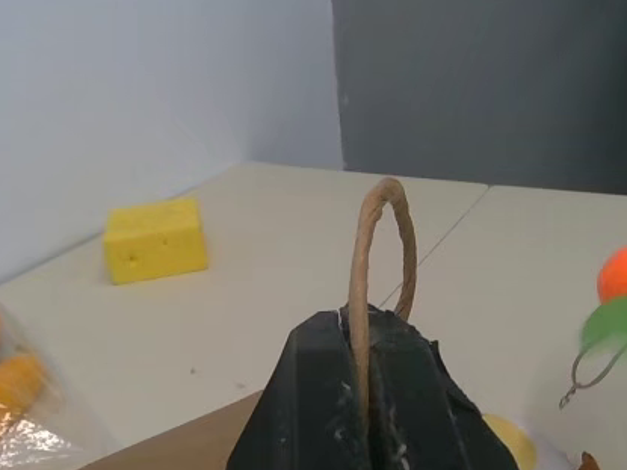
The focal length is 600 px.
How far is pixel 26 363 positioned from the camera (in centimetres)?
42.8

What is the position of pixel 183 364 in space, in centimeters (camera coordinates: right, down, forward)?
(-10.1, 10.1, 46.0)

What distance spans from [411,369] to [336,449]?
0.054ft

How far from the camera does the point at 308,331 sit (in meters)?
0.079

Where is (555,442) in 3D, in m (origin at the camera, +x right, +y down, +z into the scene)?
(0.138, 0.119, 0.339)

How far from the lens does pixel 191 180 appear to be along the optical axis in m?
0.875

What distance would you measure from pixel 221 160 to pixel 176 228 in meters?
0.343

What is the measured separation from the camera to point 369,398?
0.230ft

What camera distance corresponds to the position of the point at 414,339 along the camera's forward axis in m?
0.078

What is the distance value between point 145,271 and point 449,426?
0.573m

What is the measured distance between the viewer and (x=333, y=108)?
3.921ft

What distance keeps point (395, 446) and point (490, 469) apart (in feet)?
0.035

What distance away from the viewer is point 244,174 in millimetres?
894

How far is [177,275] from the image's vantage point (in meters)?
0.608

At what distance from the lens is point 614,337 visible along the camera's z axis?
252 millimetres

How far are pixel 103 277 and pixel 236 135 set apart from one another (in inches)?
15.39

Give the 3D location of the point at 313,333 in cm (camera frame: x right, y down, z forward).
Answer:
(0.0, 1.3, 7.9)
